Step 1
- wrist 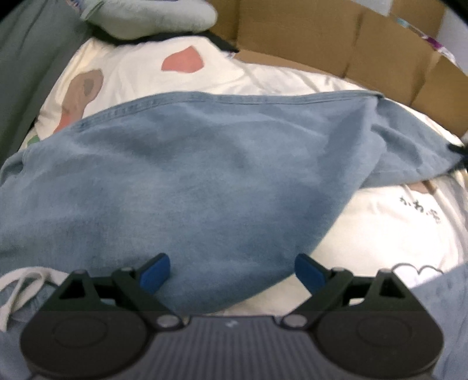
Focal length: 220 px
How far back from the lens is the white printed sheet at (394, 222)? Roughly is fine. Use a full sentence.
Measured from the camera, the white printed sheet at (394, 222) is 20 cm away.
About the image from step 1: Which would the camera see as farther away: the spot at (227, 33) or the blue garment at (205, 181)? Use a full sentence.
From the camera's viewpoint, the farther of the spot at (227, 33) and the blue garment at (205, 181) is the spot at (227, 33).
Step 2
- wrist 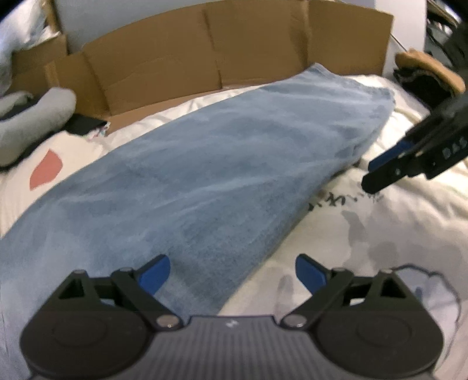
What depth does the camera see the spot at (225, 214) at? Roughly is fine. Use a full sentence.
The spot at (225, 214) sits 17 cm from the camera.
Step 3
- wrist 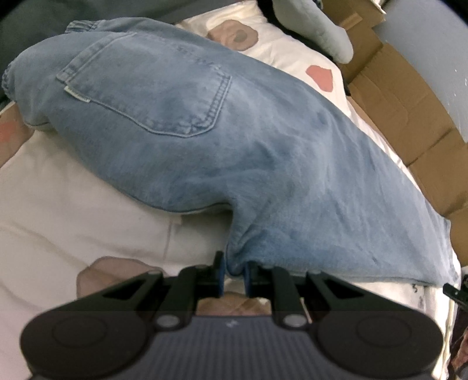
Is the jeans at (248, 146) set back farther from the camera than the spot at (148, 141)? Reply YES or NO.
YES.
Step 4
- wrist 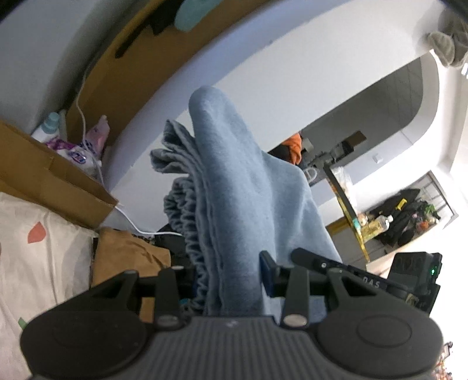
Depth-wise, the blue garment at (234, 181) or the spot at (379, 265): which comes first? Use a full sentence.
Between the blue garment at (234, 181) and the spot at (379, 265), the one more in the foreground is the blue garment at (234, 181).
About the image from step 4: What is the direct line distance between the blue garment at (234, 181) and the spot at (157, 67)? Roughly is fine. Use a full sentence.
Measured point to point, the blue garment at (234, 181) and the spot at (157, 67) are 69 cm apart.
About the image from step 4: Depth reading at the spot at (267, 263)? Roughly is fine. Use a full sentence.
From the lens, the spot at (267, 263) is about 11 cm away.
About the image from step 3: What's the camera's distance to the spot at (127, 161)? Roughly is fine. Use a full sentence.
The z-distance from the camera to the spot at (127, 161) is 15 cm.
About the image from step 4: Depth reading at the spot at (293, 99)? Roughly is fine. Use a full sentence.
The depth of the spot at (293, 99) is 44 cm.
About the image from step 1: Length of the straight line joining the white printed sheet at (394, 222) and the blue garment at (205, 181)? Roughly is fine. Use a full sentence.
Going straight from the white printed sheet at (394, 222) to the blue garment at (205, 181) covers 22 cm.
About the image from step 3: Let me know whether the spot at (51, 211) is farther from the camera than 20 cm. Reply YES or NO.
NO.
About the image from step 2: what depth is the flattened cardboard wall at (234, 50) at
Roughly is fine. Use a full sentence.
Seen from the camera, the flattened cardboard wall at (234, 50) lies at a depth of 37 cm.
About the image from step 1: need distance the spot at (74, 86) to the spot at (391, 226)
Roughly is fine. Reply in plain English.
Straight-line distance, the spot at (74, 86) to the spot at (391, 226): 49 cm.
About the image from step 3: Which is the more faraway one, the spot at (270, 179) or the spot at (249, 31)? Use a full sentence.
As for the spot at (270, 179) and the spot at (249, 31), the farther away is the spot at (249, 31).
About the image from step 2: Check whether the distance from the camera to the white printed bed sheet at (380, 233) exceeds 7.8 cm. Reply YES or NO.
YES.
